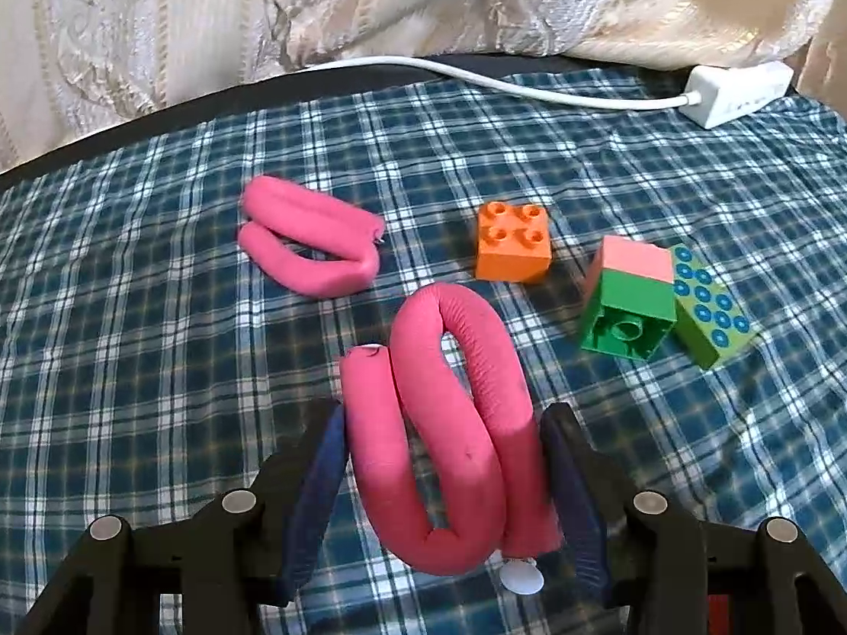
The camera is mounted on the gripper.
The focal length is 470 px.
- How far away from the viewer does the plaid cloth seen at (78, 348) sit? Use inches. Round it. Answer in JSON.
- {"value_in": 7}
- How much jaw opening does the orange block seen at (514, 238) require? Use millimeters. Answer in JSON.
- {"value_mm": 31}
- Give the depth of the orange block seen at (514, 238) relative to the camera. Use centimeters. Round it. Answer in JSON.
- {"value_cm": 20}
